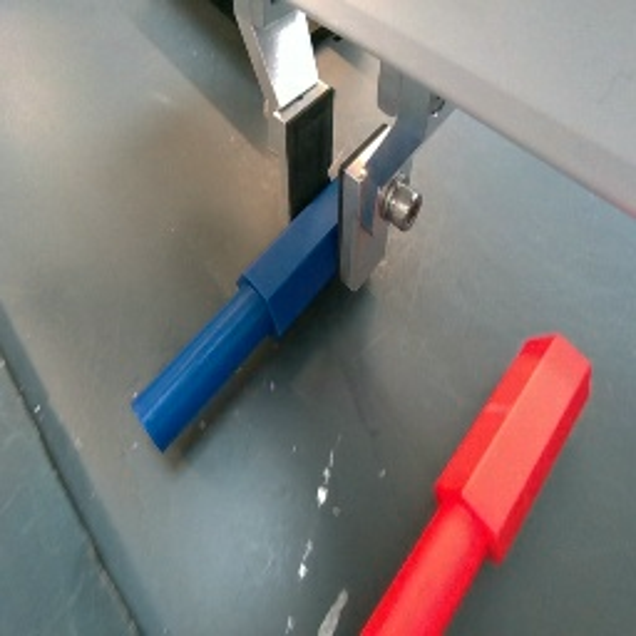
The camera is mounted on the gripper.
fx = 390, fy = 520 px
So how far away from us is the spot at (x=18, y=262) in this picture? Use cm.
I'd estimate 15.7 cm.
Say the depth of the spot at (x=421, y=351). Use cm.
Roughly 14.4 cm.
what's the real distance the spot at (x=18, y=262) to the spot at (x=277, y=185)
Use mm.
Estimated: 110 mm.
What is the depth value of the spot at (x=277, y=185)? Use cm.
Its depth is about 17.6 cm.
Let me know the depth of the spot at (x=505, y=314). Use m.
About 0.151 m.
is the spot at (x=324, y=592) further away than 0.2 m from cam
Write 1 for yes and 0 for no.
0
